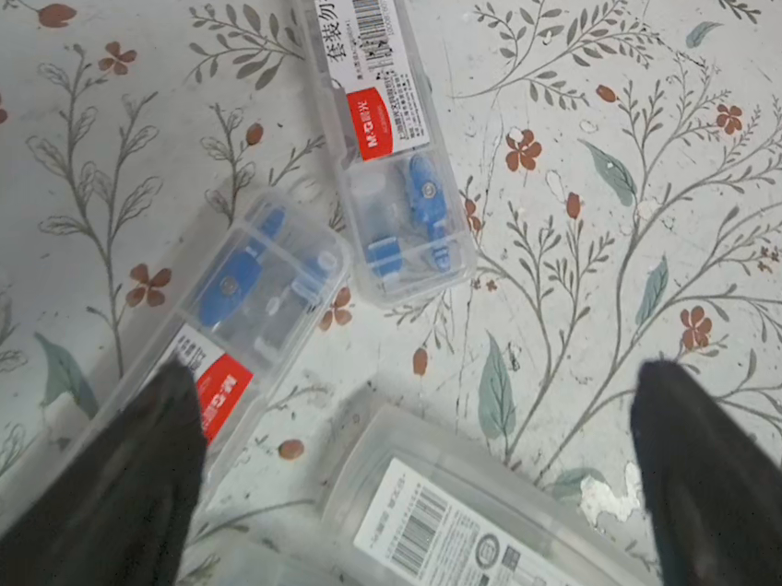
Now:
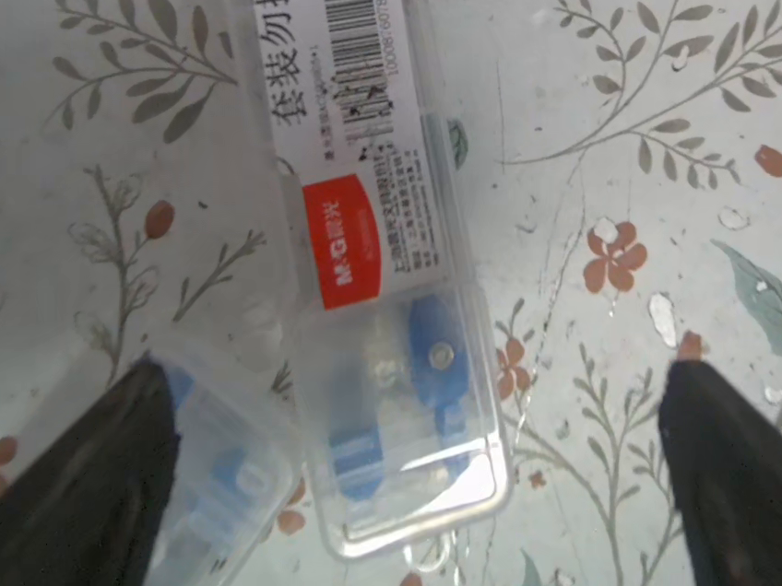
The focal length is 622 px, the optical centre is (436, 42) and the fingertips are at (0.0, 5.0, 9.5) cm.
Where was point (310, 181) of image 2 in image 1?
[350, 91]
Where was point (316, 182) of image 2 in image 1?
[354, 91]
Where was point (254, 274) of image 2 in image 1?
[312, 164]
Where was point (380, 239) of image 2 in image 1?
[390, 121]
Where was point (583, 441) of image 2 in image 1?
[516, 261]
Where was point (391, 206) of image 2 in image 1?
[396, 104]
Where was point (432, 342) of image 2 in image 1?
[424, 182]
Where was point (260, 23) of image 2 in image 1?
[318, 9]
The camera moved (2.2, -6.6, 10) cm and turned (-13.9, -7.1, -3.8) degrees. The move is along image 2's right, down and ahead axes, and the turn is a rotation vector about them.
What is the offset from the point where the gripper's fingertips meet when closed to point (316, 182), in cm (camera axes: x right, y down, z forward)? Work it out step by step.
Same point in image 1: (354, 91)
Lens distortion: small
With the camera's turn undone = (354, 91) rotated by (13.9, 7.1, 3.8) degrees = (433, -64)
Disparity in y = -64 − 182 = -246 px
Pixels from centre = -64 − 42 = -106 px
Depth = (focal length × move down − pixels from centre × move ahead) / disparity = (622 × (-6.6) − (-106) × 10) / (-246) = (-4105.2 − (-1060)) / (-246) = -3045.2 / (-246) = 12.4 cm
Right of the camera ≈ -2.4 cm
Down from the camera ≈ 2.6 cm
Offset = (right, down, depth) − fingertips = (-2.4, 2.6, 12.4) − (0.0, 5.0, 9.5) = (-2.4, -2.4, 2.9) cm
Would the fingertips close on that exact spot? no
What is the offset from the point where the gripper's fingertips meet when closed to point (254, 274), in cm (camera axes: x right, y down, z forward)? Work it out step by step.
Same point in image 1: (312, 164)
Lens distortion: small
With the camera's turn undone = (312, 164) rotated by (13.9, 7.1, 3.8) degrees = (390, 5)
Disparity in y = 5 − 274 = -269 px
Pixels from centre = 5 − 42 = -37 px
Depth = (focal length × move down − pixels from centre × move ahead) / disparity = (622 × (-6.6) − (-37) × 10) / (-269) = (-4105.2 − (-370)) / (-269) = -3735.2 / (-269) = 13.9 cm
Right of the camera ≈ -4.1 cm
Down from the camera ≈ 4.9 cm
Offset = (right, down, depth) − fingertips = (-4.1, 4.9, 13.9) − (0.0, 5.0, 9.5) = (-4.1, -0.1, 4.4) cm
Would the fingertips close on that exact spot? no
